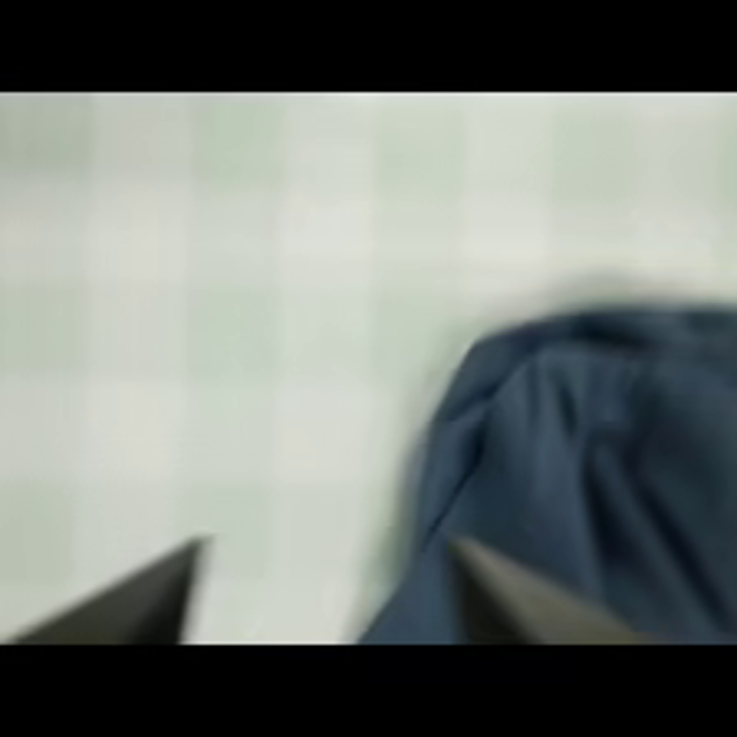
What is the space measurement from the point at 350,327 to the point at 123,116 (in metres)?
0.13

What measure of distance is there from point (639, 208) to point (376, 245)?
0.421 feet

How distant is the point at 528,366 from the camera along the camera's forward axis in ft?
1.07

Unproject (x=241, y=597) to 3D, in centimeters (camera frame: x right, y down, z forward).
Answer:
(-3.4, 8.1, 32.5)

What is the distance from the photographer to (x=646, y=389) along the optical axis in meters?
0.32

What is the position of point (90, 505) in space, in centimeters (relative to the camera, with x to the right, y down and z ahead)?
(-9.7, 4.0, 31.8)

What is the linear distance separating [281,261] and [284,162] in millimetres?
44

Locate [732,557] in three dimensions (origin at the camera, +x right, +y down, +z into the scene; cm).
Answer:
(17.0, 6.1, 31.2)

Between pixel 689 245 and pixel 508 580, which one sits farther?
pixel 689 245

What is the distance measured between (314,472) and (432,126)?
0.17 metres

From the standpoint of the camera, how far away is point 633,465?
12.64 inches

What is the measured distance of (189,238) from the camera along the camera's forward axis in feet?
1.08

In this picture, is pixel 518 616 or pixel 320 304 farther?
pixel 320 304

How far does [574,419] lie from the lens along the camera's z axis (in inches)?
12.84

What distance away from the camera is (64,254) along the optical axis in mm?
320

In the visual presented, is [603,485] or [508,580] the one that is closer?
[508,580]

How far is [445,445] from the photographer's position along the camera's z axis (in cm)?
33.2

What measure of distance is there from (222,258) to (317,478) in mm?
105

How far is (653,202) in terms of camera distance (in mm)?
357

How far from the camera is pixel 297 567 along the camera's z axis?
329 mm

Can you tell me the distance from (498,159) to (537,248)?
0.04 m
